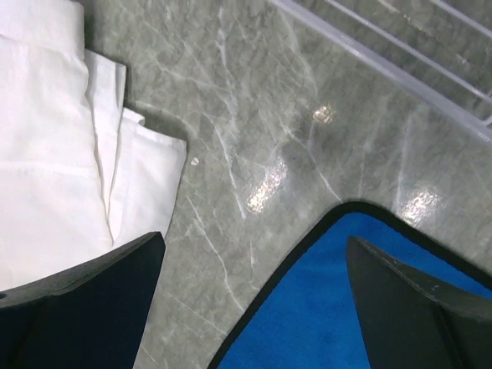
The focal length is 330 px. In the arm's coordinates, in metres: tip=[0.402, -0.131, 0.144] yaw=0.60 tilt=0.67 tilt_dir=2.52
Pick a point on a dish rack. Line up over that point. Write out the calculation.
Dish rack: at (454, 60)
Where the gripper would land: (302, 186)
Gap right in the picture: about 0.101 m
Gap up in the picture: about 0.093 m
Picture right, in the arm's axes = (cos(yaw), sin(yaw)) = (cos(0.60), sin(0.60)) = (0.825, 0.565)
Picture up, in the arm's axes = (-sin(yaw), cos(yaw)) = (-0.565, 0.825)
Move = gap right * picture right + gap up * picture up = 0.101 * (0.825, 0.565) + 0.093 * (-0.565, 0.825) = (0.031, 0.134) m
Target = tip + move = (0.402, -0.131) + (0.031, 0.134) = (0.433, 0.003) m
Distance to move = sqrt(0.031^2 + 0.134^2) = 0.138 m
Lined up to begin with (within 0.02 m)? 0.138 >= 0.02, so no
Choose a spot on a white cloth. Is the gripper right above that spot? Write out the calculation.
White cloth: at (75, 171)
Where the gripper would land: (302, 186)
Gap right in the picture: about -0.205 m
Gap up in the picture: about 0.006 m
Picture right, in the arm's axes = (cos(yaw), sin(yaw)) = (cos(0.60), sin(0.60)) = (0.825, 0.565)
Picture up, in the arm's axes = (-sin(yaw), cos(yaw)) = (-0.565, 0.825)
Move = gap right * picture right + gap up * picture up = -0.205 * (0.825, 0.565) + 0.006 * (-0.565, 0.825) = (-0.173, -0.111) m
Target = tip + move = (0.402, -0.131) + (-0.173, -0.111) = (0.229, -0.242) m
Distance to move = sqrt((-0.173)^2 + (-0.111)^2) = 0.206 m
Lined up (within 0.02 m)? 0.206 >= 0.02, so no
